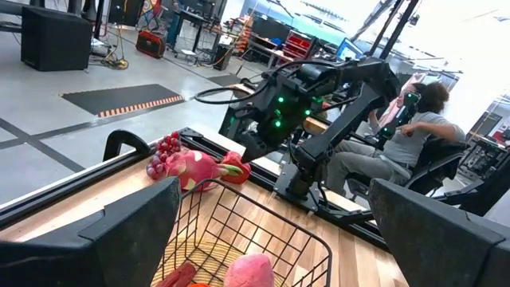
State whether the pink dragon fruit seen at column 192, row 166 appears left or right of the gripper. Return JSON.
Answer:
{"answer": "left"}
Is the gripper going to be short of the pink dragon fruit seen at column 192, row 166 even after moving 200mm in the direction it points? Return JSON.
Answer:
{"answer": true}
